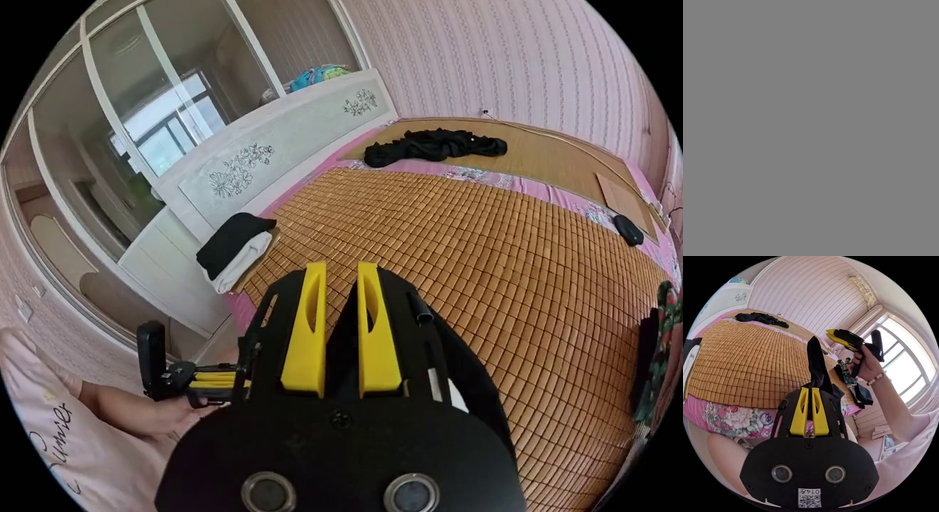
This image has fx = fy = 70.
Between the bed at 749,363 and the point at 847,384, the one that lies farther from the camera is the point at 847,384.
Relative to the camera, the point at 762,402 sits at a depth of 235 mm.
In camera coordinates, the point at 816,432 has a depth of 60 mm.
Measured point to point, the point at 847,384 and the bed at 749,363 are 935 mm apart.
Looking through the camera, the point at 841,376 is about 802 mm away.
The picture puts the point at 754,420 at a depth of 191 mm.
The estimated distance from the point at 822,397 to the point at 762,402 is 243 mm.
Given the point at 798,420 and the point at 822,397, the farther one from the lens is the point at 822,397.
